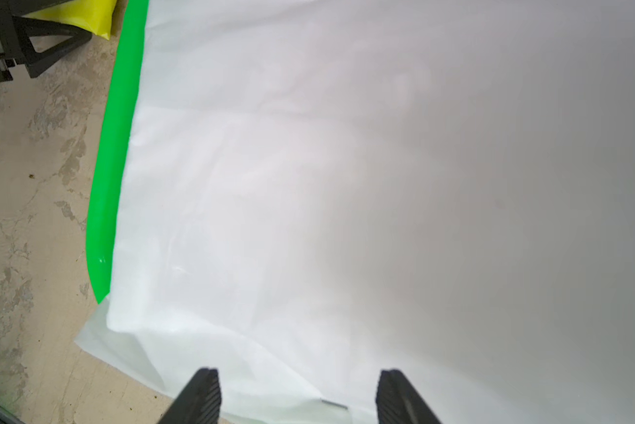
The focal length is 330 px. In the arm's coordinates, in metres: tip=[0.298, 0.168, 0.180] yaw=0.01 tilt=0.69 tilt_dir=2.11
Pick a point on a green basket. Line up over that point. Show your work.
Green basket: pixel (118, 115)
Going straight down, the gripper lands at: (344, 346)
Error right in the picture ≈ -0.154 m
Error up in the picture ≈ 0.118 m
Picture right, in the arm's axes = (cos(yaw), sin(yaw)) = (cos(0.01), sin(0.01)) = (1.000, 0.010)
Picture up, in the arm's axes = (-sin(yaw), cos(yaw)) = (-0.010, 1.000)
Move = error right × picture right + error up × picture up = -0.154 × (1.000, 0.010) + 0.118 × (-0.010, 1.000) = (-0.155, 0.116) m
New position = tip + move = (0.298, 0.168) + (-0.155, 0.116) = (0.143, 0.284) m
Distance to move = √((-0.155)² + 0.116²) = 0.194 m
Lined up before the move (within 0.02 m)? 0.194 ≥ 0.02, so no
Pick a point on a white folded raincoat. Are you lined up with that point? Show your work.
White folded raincoat: pixel (393, 166)
Going straight down, the gripper lands at: (344, 346)
Error right in the picture ≈ 0.023 m
Error up in the picture ≈ 0.070 m
Picture right, in the arm's axes = (cos(yaw), sin(yaw)) = (cos(0.01), sin(0.01)) = (1.000, 0.010)
Picture up, in the arm's axes = (-sin(yaw), cos(yaw)) = (-0.010, 1.000)
Move = error right × picture right + error up × picture up = 0.023 × (1.000, 0.010) + 0.070 × (-0.010, 1.000) = (0.022, 0.070) m
New position = tip + move = (0.298, 0.168) + (0.022, 0.070) = (0.320, 0.238) m
Distance to move = √(0.022² + 0.070²) = 0.073 m
Lined up (within 0.02 m)? 0.073 ≥ 0.02, so no
